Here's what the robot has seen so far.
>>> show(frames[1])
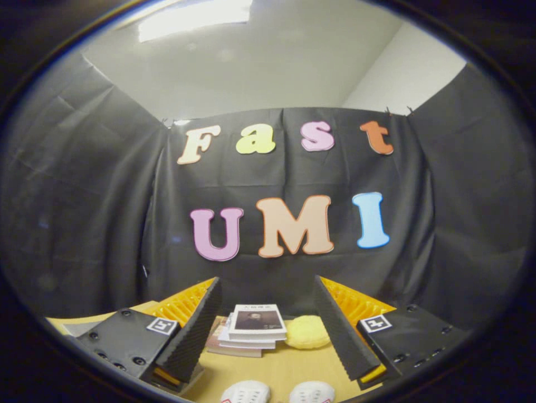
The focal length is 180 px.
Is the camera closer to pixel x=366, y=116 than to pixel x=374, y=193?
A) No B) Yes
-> A
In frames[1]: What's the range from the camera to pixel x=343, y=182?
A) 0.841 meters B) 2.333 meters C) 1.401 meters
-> A
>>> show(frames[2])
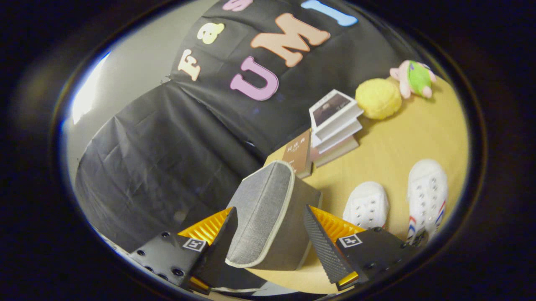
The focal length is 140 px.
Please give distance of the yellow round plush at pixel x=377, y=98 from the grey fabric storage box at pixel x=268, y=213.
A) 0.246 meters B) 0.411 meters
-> B
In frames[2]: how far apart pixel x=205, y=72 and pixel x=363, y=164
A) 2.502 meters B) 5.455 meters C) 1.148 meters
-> C
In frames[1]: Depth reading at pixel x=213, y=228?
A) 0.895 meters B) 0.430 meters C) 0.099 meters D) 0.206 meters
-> A
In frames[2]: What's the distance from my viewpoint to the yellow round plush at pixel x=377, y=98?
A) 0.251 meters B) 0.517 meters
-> A
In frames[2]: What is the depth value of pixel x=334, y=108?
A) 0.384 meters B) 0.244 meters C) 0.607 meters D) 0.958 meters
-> A
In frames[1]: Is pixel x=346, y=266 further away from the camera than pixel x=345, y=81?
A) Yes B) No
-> B
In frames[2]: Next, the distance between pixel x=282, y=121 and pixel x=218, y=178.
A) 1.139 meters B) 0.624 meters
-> B
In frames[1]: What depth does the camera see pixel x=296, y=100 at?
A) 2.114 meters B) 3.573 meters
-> A
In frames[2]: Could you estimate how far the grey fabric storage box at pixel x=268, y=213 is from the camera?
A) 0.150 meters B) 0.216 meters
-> B
